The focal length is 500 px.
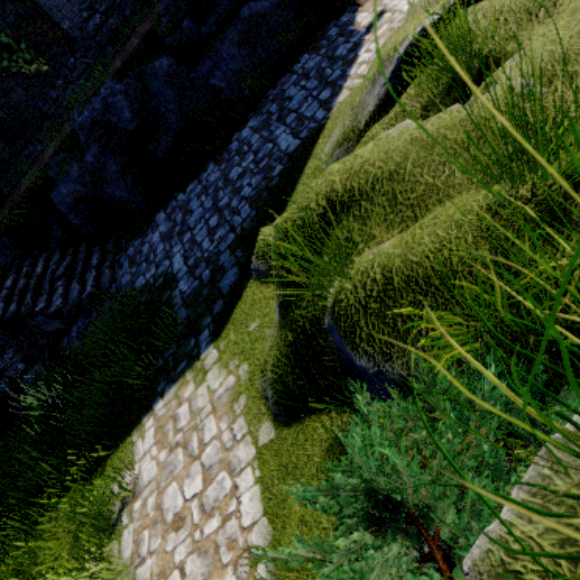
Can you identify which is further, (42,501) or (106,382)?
(106,382)

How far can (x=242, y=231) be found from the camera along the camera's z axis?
789 centimetres

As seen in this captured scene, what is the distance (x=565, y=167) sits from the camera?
3285mm

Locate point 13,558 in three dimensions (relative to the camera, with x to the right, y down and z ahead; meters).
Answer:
(-3.82, 3.73, 6.46)

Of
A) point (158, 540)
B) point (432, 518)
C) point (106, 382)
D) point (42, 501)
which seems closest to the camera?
point (432, 518)

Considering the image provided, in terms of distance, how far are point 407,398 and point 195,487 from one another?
2771 mm

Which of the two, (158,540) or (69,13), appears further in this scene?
(69,13)

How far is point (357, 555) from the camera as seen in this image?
230 cm

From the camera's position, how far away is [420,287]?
3.42 m

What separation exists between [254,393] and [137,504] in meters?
1.92

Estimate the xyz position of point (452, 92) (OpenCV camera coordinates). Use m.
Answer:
(1.68, -1.99, 5.44)

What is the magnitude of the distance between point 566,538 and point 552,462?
16 centimetres

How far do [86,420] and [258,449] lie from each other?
413 centimetres

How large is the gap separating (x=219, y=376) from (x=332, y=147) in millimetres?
3392

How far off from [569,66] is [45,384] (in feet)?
33.5

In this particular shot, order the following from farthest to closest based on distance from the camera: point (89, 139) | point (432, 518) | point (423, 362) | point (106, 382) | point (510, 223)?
point (89, 139) > point (106, 382) > point (510, 223) > point (423, 362) > point (432, 518)

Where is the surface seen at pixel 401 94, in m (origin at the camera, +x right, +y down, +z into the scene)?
(1.33, -2.28, 6.28)

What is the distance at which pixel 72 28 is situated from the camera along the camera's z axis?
1639cm

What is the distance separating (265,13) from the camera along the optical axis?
35.7 feet

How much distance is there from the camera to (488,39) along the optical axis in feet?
17.9

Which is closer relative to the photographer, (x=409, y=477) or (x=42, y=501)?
(x=409, y=477)

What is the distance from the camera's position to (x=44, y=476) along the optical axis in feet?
23.8

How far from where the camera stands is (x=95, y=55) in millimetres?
16777
